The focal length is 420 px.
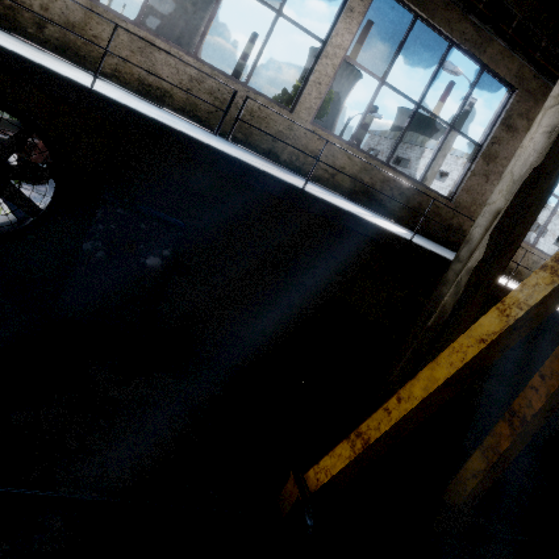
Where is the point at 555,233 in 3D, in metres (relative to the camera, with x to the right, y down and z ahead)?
(27.83, -4.73, 41.16)

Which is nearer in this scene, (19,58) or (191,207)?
(19,58)

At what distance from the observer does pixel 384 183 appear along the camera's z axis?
26.7 ft

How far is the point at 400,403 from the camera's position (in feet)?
17.3

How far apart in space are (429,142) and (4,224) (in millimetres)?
39892

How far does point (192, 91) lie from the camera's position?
6.48 m

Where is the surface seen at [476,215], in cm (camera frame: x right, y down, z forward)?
(440, -145, 910)

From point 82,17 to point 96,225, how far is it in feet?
9.88

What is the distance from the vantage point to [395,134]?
148 feet

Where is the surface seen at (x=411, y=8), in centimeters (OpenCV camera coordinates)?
(235, -482, 684)

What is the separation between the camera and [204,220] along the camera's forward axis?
7479mm

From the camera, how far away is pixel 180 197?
23.6ft

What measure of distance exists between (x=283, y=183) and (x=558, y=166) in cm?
366

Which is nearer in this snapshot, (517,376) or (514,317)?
(514,317)

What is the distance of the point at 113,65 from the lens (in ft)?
19.8

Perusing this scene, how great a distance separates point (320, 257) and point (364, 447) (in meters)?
3.94

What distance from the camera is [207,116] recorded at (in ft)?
22.0

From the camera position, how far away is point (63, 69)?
4501mm

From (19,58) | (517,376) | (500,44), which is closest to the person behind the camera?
(19,58)

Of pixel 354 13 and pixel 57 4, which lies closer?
pixel 57 4

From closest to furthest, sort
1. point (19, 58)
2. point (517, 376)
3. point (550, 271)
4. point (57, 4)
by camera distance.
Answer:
point (19, 58) < point (550, 271) < point (57, 4) < point (517, 376)

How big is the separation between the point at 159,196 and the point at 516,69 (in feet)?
24.2

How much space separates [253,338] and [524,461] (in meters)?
8.29
